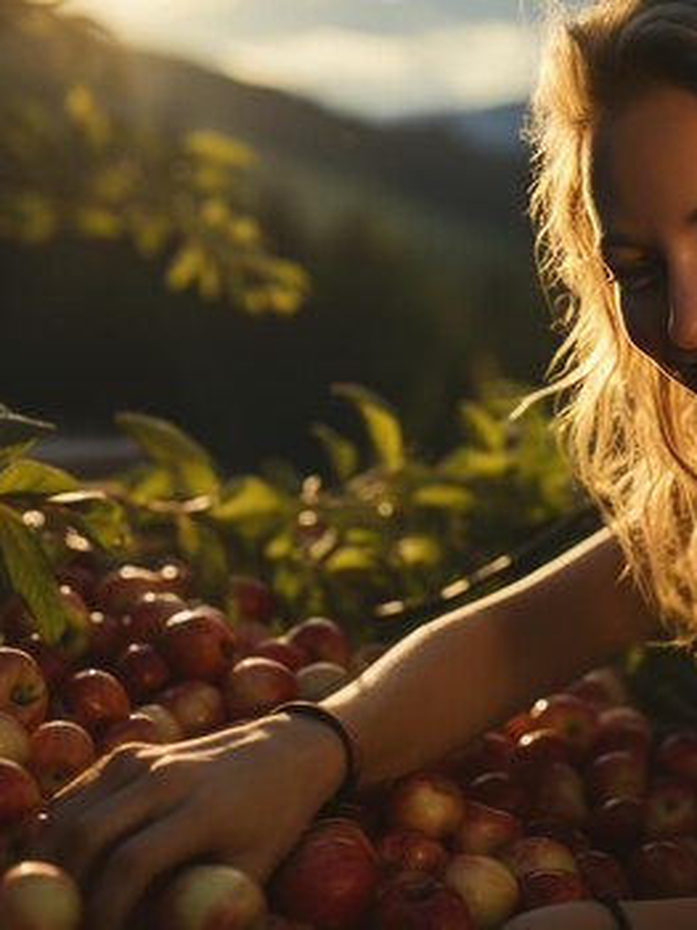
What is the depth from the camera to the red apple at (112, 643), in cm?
179.7
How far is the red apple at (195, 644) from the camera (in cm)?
173.7
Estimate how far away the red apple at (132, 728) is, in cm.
151.3
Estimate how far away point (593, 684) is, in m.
2.146
